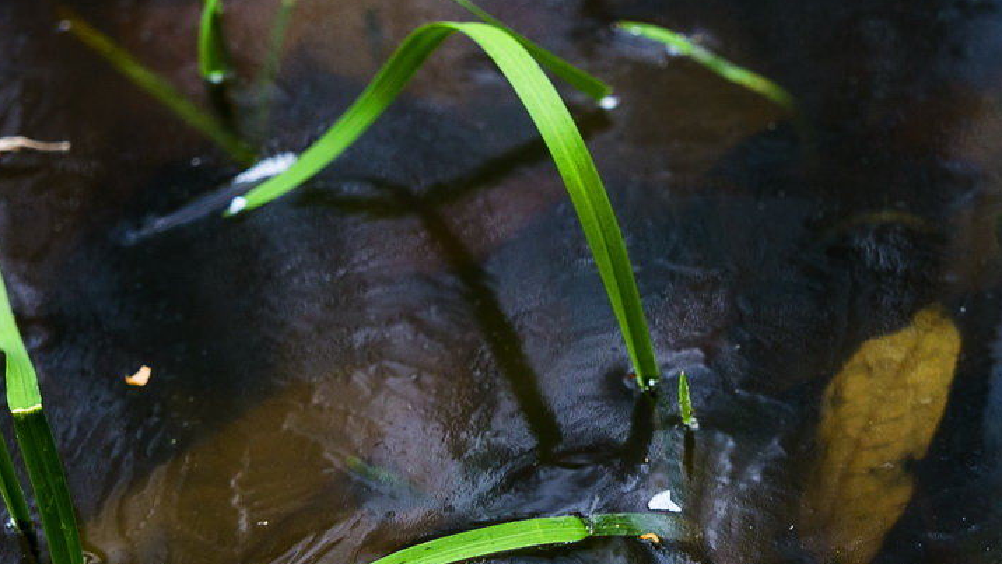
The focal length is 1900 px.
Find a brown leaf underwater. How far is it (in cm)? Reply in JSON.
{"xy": [876, 438], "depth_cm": 28.3}
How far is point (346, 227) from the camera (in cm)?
32.3
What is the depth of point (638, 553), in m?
0.27
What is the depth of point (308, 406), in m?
0.29
